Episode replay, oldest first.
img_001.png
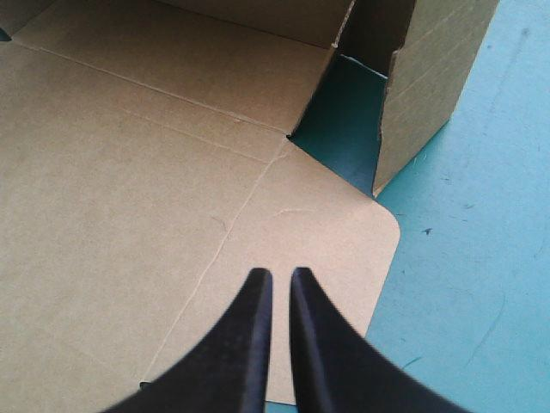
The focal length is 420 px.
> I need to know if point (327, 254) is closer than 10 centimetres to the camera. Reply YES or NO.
NO
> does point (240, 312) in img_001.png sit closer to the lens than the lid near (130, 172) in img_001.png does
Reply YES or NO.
YES
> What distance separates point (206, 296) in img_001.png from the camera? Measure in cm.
~24.9 centimetres
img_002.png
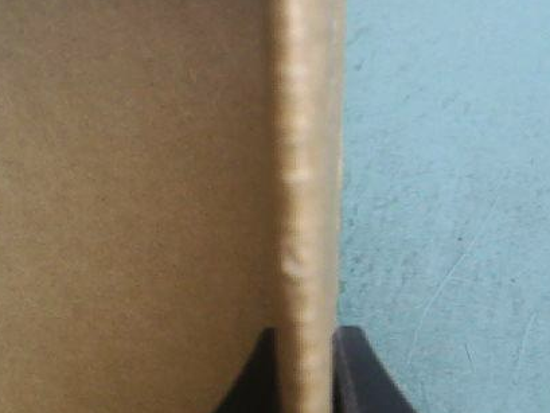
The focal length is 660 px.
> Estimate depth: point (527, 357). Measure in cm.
~30.7 centimetres
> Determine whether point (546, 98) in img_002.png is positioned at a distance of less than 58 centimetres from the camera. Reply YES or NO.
YES
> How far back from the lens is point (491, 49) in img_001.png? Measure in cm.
~34.8 centimetres
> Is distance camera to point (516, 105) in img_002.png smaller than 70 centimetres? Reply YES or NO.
YES
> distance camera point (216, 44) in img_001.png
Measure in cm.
~36.2 centimetres
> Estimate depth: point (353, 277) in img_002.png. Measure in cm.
~31.8 centimetres
